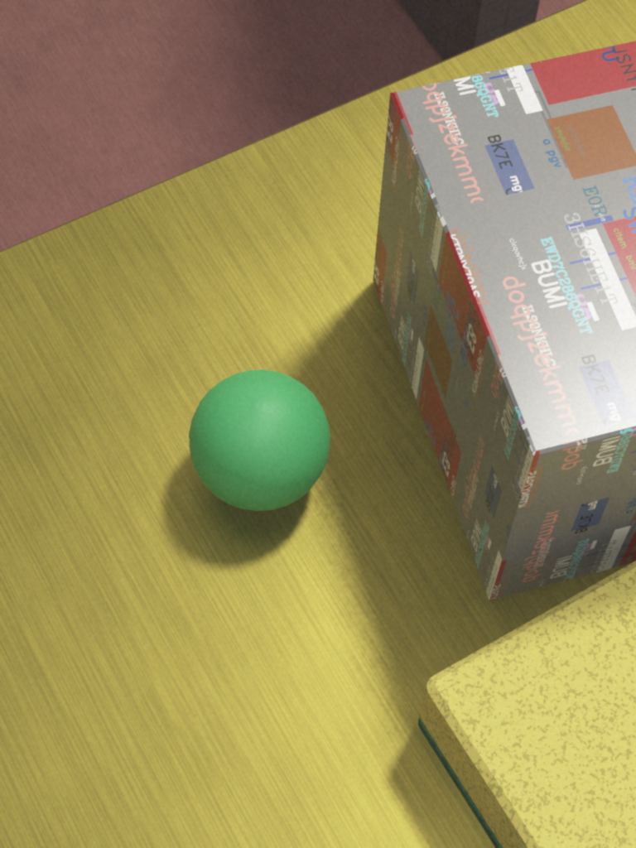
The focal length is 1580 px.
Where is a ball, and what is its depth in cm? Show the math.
Position in the image: (259, 440)
Opposite edges: (196, 471), (322, 408)
Size in pixels = sqrt((322 - 196)^2 + (471 - 408)^2) = 141 px
Real size: about 3.9 cm
Depth = focal length * real size / size in pixels = 1580 * 3.9 / 141 = 43.7 cm
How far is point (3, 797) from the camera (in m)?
0.417
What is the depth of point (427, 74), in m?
0.538
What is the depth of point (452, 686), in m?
0.401
